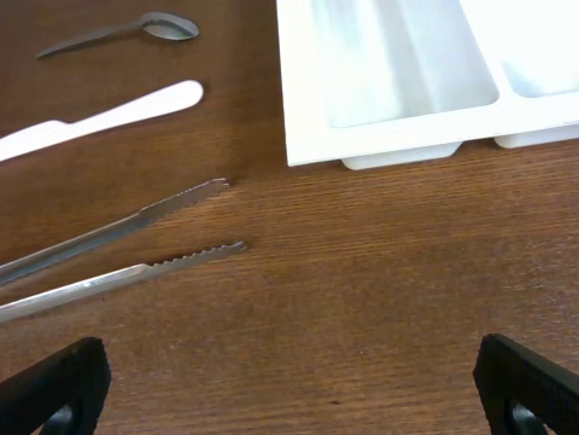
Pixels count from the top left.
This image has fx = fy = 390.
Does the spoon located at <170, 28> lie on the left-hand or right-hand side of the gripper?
left
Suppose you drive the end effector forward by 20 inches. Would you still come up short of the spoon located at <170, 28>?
no
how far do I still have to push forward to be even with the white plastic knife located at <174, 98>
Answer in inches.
7.6
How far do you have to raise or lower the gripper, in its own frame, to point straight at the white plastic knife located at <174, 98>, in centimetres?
3.0 up
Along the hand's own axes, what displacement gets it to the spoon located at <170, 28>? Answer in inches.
3.6 left, then 2.8 up, then 9.8 forward
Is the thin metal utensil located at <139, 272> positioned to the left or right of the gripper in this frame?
left
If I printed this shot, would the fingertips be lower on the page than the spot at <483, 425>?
no
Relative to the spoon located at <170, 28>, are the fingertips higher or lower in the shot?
lower
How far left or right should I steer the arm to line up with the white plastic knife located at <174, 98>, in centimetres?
7.9 left
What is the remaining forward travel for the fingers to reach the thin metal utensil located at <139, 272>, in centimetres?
9.9
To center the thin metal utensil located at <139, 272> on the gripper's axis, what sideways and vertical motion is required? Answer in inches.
3.1 left, then 1.7 down
